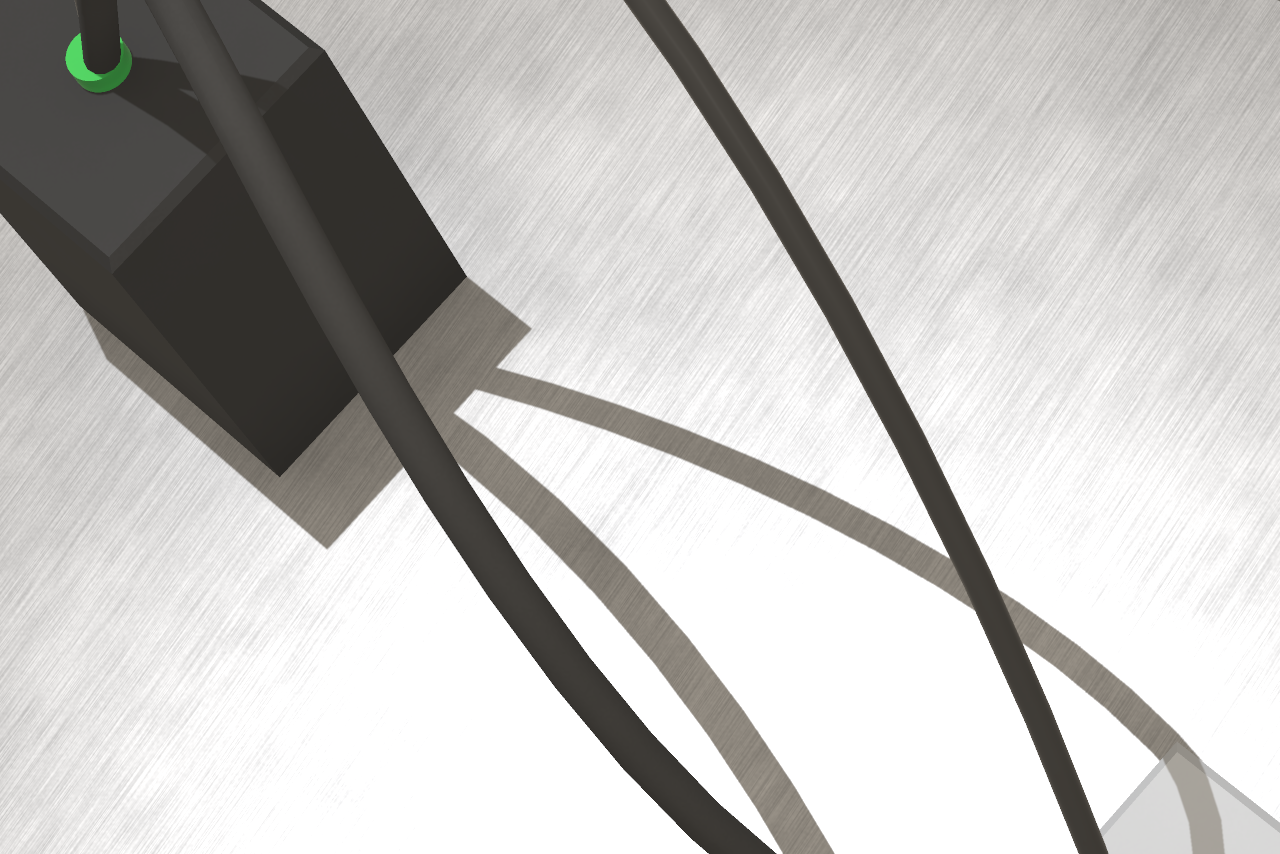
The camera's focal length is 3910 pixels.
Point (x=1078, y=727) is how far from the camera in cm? 81.7 cm.
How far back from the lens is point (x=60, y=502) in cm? 89.1 cm.
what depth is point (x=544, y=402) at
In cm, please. 87.4 cm.
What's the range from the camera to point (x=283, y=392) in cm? 85.7 cm.
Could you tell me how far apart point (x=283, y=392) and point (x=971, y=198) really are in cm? 15.8 cm.
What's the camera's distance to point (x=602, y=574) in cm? 85.5 cm.
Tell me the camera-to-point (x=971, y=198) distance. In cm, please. 86.9 cm.
